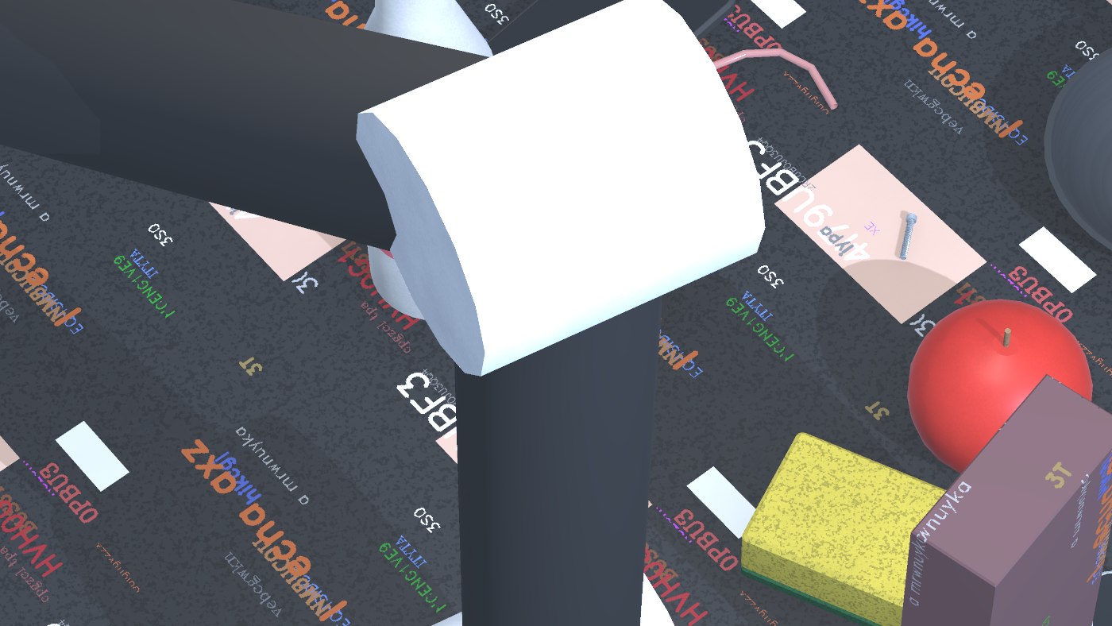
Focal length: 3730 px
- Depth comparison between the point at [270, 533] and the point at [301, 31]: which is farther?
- The point at [270, 533].
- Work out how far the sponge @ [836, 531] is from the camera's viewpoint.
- 1.51 meters.
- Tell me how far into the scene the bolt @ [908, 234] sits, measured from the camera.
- 1.62 meters.
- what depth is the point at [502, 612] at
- 1.23 meters.
